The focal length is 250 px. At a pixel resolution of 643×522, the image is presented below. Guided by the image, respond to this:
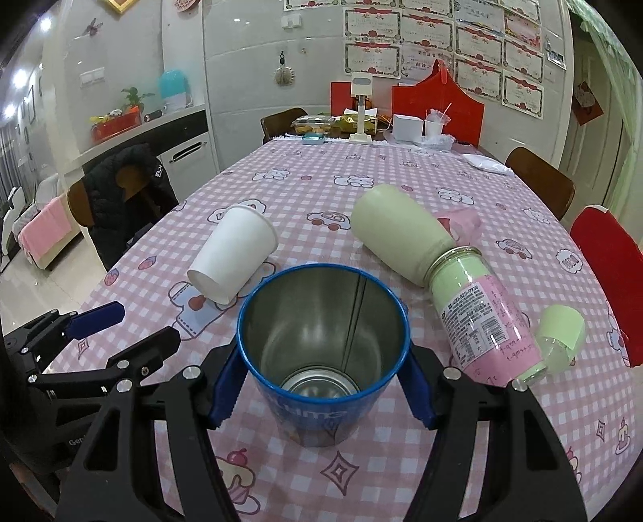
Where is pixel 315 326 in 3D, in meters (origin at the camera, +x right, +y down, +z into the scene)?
(-0.003, 0.034, 0.131)

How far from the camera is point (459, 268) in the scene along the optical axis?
18.6cm

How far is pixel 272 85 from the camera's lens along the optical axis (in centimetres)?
107.0

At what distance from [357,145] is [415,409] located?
73.5 cm

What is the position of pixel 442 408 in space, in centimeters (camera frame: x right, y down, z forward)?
(3.8, 4.6, 6.1)

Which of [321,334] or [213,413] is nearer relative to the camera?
[213,413]

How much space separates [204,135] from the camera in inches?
49.77

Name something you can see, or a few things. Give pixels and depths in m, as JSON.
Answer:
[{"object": "counter", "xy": [402, 169], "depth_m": 0.526}, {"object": "cream sleeve", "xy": [398, 235], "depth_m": 0.232}]

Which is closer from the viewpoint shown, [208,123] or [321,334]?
[321,334]

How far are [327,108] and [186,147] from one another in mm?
808

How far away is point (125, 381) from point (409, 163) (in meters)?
0.653

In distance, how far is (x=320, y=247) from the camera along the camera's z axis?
30.9 cm

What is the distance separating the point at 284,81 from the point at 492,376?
1.415 meters

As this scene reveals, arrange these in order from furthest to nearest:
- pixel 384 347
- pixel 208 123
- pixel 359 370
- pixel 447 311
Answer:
pixel 208 123 → pixel 447 311 → pixel 359 370 → pixel 384 347

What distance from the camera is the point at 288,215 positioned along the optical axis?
36.9 cm

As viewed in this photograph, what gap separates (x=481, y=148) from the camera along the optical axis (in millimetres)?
821

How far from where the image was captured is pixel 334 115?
994mm

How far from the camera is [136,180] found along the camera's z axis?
0.787 m
